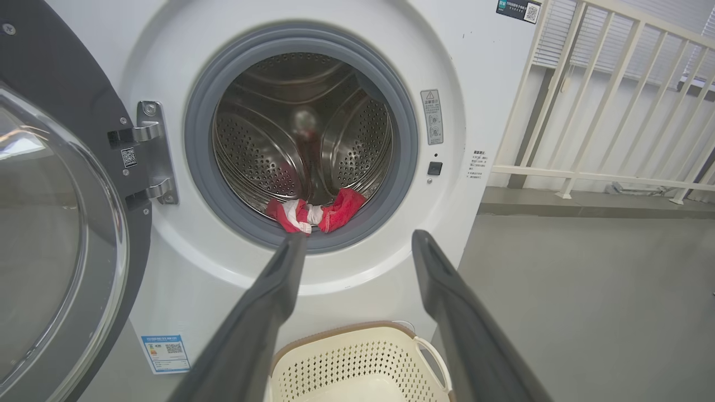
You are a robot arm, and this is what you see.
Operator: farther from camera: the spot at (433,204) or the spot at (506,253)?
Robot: spot at (506,253)
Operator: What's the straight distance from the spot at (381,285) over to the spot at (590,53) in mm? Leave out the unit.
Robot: 1603
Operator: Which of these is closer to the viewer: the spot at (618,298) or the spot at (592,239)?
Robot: spot at (618,298)
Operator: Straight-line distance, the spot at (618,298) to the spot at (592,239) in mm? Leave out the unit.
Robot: 570
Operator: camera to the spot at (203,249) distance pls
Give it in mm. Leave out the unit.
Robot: 439
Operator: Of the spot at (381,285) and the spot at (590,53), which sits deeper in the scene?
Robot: spot at (590,53)
